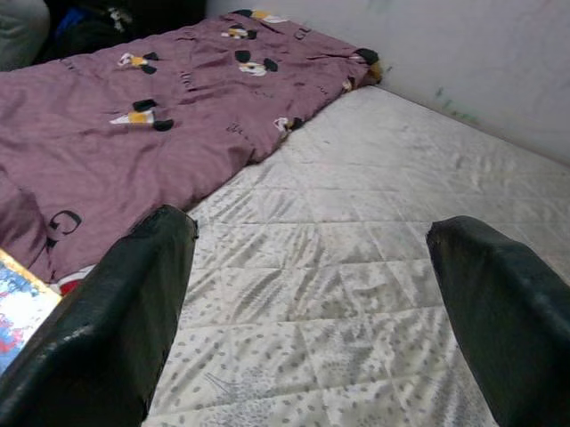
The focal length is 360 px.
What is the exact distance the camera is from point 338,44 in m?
1.256

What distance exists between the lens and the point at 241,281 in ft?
1.751

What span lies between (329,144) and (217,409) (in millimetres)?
651

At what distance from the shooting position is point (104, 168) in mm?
626

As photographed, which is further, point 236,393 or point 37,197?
point 37,197

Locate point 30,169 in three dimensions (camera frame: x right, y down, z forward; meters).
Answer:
(-0.410, -0.067, 0.586)

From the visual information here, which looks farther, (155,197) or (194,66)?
(194,66)

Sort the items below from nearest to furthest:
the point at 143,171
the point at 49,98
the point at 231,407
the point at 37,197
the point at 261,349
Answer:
the point at 231,407 < the point at 261,349 < the point at 37,197 < the point at 143,171 < the point at 49,98

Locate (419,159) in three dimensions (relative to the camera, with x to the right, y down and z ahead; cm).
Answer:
(34.6, -13.2, 93.4)

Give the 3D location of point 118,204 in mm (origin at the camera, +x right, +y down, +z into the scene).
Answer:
(-256, -10, 561)

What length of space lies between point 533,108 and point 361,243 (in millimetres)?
843

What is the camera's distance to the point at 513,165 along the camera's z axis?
102.0 centimetres

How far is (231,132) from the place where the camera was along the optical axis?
0.786 metres

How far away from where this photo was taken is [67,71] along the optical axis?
891 millimetres

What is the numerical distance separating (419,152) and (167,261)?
3.204ft

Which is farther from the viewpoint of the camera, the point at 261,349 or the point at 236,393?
the point at 261,349

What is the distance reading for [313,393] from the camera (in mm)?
434

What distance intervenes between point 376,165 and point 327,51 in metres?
0.574

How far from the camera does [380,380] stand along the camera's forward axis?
464 millimetres

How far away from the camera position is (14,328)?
1.324ft

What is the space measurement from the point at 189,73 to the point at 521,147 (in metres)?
1.025

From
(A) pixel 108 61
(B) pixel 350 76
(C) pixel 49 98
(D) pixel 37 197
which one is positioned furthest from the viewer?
(B) pixel 350 76

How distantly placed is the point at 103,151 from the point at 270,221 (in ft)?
1.087
